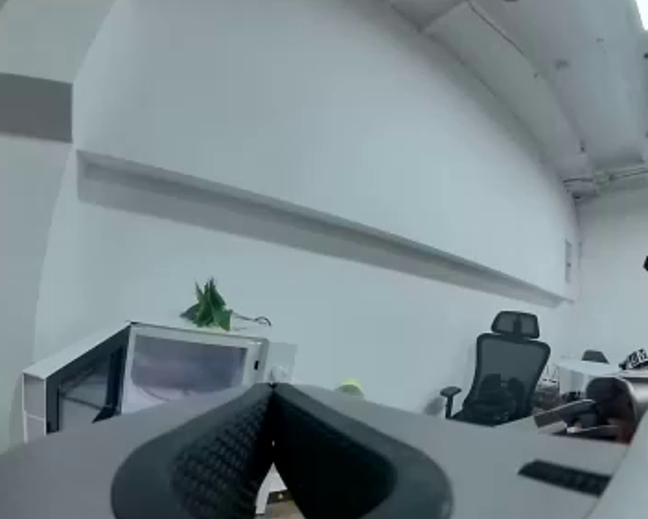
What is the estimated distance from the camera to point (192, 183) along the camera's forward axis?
0.984 m

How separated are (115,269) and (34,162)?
0.488m

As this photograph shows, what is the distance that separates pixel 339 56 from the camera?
134.7cm

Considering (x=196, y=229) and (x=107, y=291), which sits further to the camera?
(x=196, y=229)

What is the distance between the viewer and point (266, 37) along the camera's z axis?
1106 mm

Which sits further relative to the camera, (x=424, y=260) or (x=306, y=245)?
(x=424, y=260)

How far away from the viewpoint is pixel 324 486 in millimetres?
77

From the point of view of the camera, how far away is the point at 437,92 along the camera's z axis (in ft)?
6.011

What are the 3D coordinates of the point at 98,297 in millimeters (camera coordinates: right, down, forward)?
(-844, 151, 837)

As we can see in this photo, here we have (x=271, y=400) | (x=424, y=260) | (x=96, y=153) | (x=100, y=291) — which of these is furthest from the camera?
(x=424, y=260)

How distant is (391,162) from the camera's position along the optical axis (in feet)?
4.797

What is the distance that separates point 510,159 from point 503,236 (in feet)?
2.924

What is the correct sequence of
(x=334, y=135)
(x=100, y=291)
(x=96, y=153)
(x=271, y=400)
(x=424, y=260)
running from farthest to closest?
1. (x=424, y=260)
2. (x=334, y=135)
3. (x=100, y=291)
4. (x=96, y=153)
5. (x=271, y=400)

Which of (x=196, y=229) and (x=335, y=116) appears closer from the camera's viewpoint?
(x=196, y=229)

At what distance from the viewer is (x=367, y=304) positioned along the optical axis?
155.2 cm

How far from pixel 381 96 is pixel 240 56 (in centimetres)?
84.2

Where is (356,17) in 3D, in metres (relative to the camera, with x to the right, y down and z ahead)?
(0.269, -1.555, 1.471)

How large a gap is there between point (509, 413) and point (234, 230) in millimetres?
1995

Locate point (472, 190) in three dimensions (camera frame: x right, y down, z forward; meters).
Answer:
(1.083, -0.489, 1.924)

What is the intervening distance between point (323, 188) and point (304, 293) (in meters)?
0.503

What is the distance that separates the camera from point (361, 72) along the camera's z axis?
56.05 inches

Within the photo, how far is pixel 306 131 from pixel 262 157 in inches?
10.58

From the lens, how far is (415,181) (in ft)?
5.116
